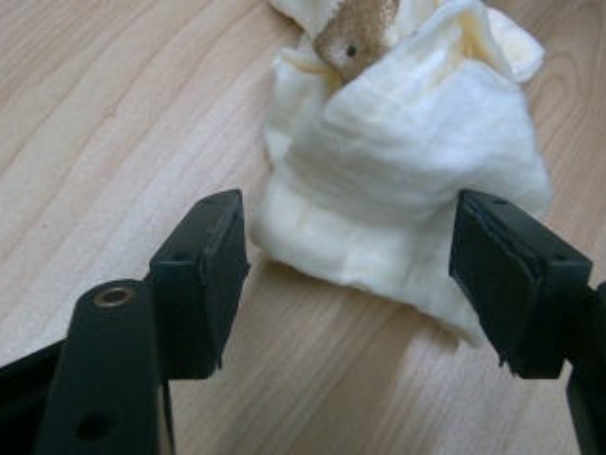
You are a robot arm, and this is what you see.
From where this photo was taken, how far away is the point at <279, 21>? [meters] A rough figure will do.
0.15 meters
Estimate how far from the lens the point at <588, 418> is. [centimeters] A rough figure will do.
6 centimeters
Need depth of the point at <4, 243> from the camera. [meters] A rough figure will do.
0.12 meters
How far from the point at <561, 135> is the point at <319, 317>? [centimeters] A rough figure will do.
11 centimeters
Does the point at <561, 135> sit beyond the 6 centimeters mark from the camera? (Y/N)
Y
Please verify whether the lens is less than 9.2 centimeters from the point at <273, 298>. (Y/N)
N
